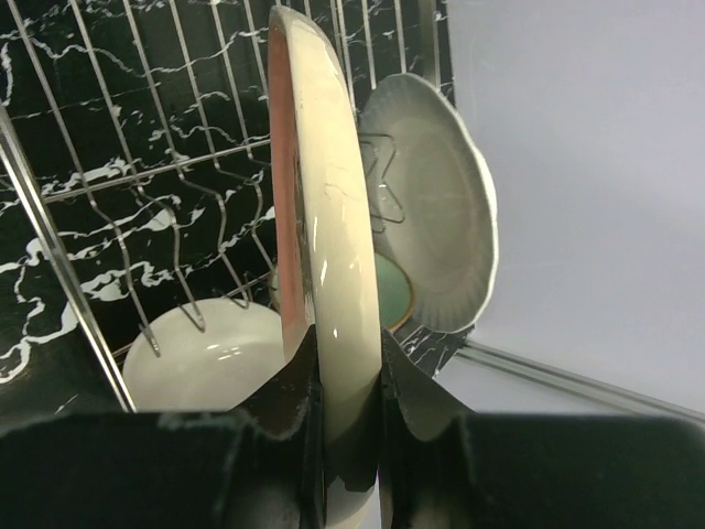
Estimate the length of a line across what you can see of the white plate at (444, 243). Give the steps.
Physical span ≈ 19.3 cm
Edges: (416, 75), (450, 332)
Apparent span = √((450 - 416)² + (332 - 75)²) = 259 px
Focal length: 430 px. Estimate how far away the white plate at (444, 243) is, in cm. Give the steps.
Depth = focal length · physical span / apparent span = 430 · 19.3 / 259 = 32.0 cm
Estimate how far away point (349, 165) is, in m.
0.09
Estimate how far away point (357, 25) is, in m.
0.43
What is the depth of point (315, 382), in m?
0.09
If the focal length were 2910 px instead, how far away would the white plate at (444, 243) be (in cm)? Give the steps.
Depth = focal length · physical span / apparent span = 2910 · 19.3 / 259 = 216.8 cm
